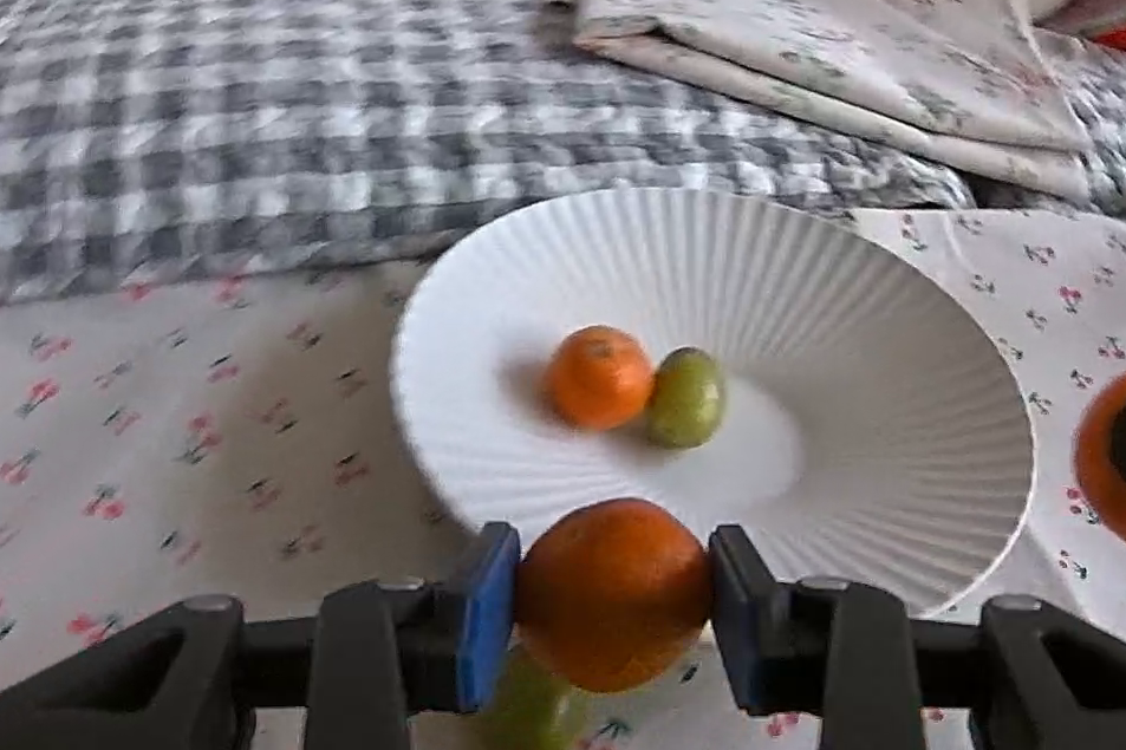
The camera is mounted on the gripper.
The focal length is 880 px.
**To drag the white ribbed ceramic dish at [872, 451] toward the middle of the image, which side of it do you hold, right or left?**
left

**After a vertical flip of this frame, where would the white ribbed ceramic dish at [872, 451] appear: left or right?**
right

